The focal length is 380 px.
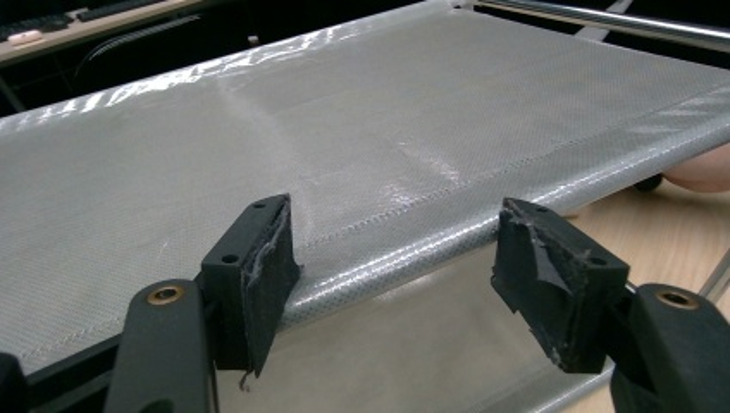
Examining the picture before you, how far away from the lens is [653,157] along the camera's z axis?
14.5cm

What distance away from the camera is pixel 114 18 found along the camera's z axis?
1.286m

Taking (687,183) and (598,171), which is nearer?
(598,171)

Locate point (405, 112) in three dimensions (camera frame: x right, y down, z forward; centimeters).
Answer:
(2.6, -6.0, 23.6)

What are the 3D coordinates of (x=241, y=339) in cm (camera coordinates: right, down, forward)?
(-2.4, 2.6, 7.1)

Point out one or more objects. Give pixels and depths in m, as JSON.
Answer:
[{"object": "top shelf", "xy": [345, 129], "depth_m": 0.232}]

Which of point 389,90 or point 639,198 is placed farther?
point 639,198

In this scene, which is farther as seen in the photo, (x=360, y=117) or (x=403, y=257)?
(x=360, y=117)

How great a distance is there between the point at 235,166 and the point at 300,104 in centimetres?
7.5

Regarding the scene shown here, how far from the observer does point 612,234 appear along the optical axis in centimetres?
33.7

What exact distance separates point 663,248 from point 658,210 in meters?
0.050

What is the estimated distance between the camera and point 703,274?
0.959 ft

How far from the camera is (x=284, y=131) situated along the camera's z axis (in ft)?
0.792

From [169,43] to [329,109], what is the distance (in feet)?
2.980

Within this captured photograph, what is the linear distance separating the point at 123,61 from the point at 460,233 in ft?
3.443

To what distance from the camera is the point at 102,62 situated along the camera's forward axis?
2.823ft

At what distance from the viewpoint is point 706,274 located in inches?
11.50

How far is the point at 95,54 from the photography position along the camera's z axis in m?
0.847
